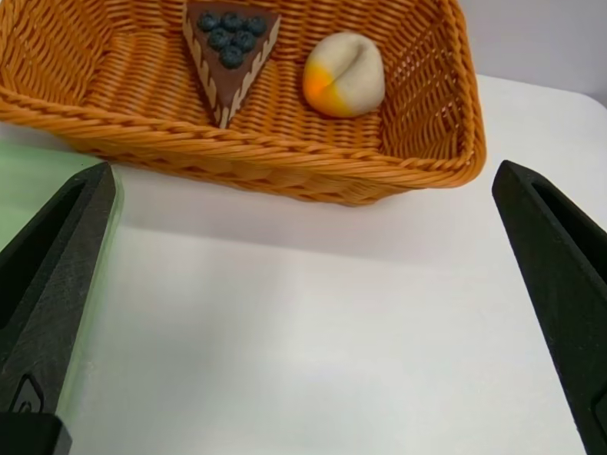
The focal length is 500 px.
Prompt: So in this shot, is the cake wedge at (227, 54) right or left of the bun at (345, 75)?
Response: left

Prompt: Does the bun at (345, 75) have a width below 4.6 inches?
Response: yes

